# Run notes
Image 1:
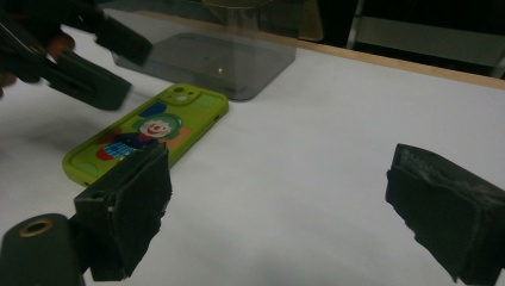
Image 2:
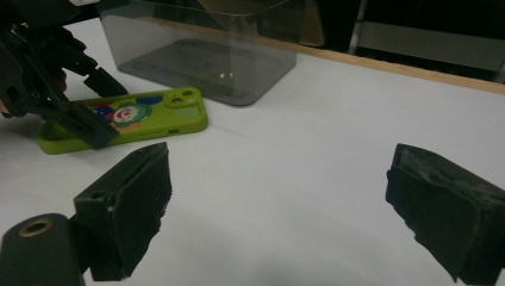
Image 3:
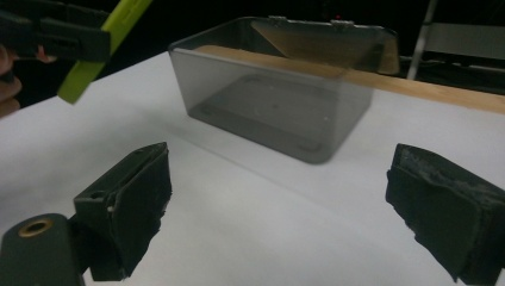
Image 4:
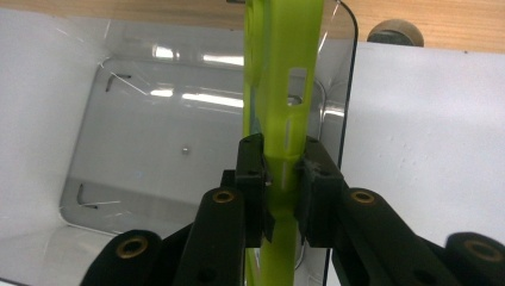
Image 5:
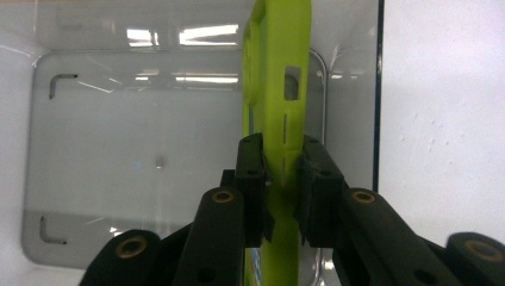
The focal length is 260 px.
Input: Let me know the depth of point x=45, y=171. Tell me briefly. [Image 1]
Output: That's 20.8 centimetres.
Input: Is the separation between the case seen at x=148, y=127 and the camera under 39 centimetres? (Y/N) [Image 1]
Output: Y
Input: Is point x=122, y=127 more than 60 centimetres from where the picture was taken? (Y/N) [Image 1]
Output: N
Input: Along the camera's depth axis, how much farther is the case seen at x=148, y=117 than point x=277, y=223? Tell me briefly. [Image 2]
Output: 7.9 centimetres.
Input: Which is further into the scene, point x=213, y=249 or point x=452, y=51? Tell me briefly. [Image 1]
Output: Point x=452, y=51 is further away.
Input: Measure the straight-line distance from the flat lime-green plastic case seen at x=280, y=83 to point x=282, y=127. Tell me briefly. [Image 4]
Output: Close to 1.3 centimetres.
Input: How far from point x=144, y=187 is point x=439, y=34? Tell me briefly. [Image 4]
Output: Around 30.2 centimetres.
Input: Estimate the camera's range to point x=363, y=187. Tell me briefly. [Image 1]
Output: The camera is 20.1 centimetres from point x=363, y=187.
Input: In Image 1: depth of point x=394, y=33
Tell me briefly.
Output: Roughly 145.1 centimetres from the viewpoint.
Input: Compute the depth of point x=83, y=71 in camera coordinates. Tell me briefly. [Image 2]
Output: I'd estimate 26.2 centimetres.
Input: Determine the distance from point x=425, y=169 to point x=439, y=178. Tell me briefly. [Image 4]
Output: The distance is about 1.2 centimetres.
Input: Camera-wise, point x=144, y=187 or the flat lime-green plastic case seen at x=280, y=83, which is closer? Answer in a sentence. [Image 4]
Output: That would be the flat lime-green plastic case seen at x=280, y=83.
